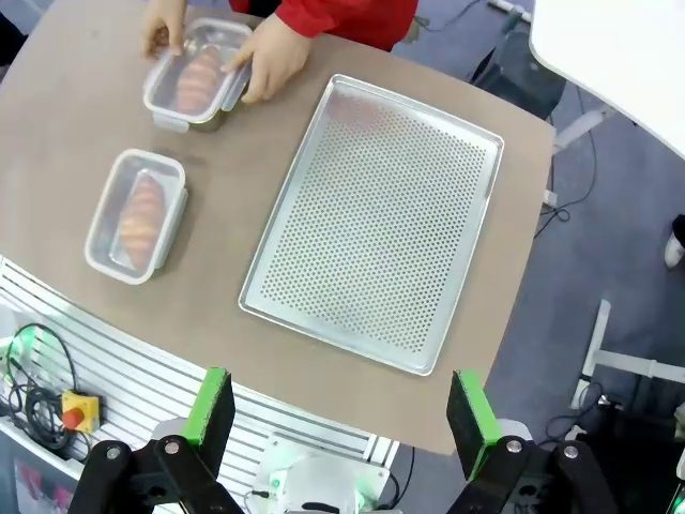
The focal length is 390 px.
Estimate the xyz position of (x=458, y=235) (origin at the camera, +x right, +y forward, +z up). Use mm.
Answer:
(178, 583, 46)

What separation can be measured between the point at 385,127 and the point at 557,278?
4.114 feet

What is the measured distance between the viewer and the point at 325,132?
0.589 m

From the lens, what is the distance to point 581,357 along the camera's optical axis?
1466mm

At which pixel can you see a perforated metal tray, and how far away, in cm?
(381,220), 58.1 cm

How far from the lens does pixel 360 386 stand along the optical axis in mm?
563

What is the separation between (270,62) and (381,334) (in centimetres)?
42.8

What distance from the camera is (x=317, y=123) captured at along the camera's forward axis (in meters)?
0.590

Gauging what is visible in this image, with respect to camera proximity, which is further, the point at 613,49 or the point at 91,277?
the point at 613,49

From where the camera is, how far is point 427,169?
59.0 cm

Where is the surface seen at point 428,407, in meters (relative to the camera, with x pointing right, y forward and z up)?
(0.131, 0.563, -0.221)

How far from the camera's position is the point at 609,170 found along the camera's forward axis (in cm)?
152.9

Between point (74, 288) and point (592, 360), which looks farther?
point (592, 360)

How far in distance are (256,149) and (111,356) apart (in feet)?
1.680

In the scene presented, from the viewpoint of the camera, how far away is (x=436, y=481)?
140.2 centimetres

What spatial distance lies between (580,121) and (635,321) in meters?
1.161

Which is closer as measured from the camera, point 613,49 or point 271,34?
point 271,34

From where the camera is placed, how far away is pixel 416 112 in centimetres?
59.7
